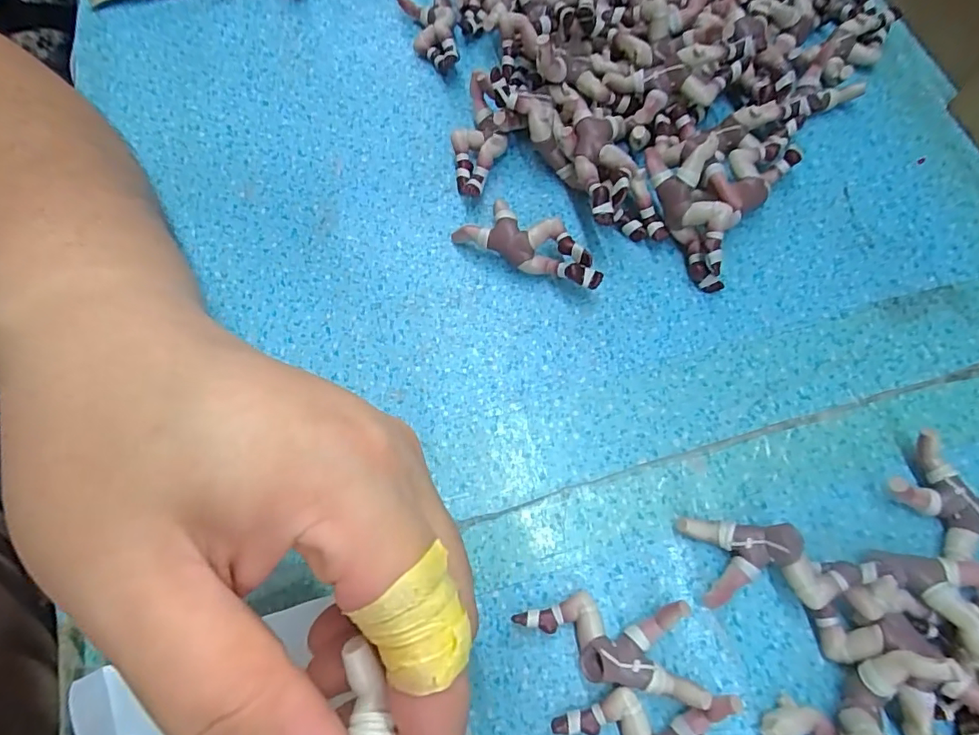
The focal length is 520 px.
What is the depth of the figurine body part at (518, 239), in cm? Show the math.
Edge pixels: (454, 230), (603, 279)
Actual span ≈ 6.5 cm
Span in pixels = √((603 - 454)² + (279 - 230)²) = 157 px
Distance = focal length · actual span / span in pixels = 520 · 6.5 / 157 = 21.5 cm
